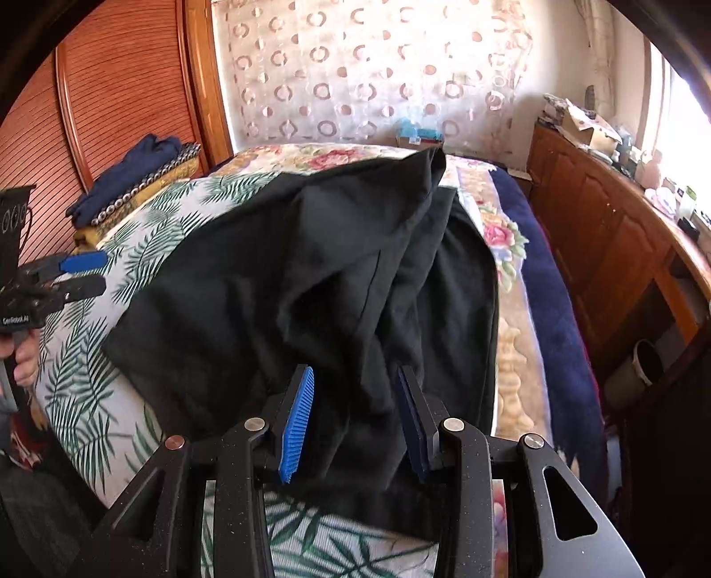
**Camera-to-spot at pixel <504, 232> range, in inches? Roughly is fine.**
~30 in

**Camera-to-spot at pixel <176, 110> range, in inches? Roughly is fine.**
~34 in

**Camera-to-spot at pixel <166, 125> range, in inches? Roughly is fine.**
~34 in

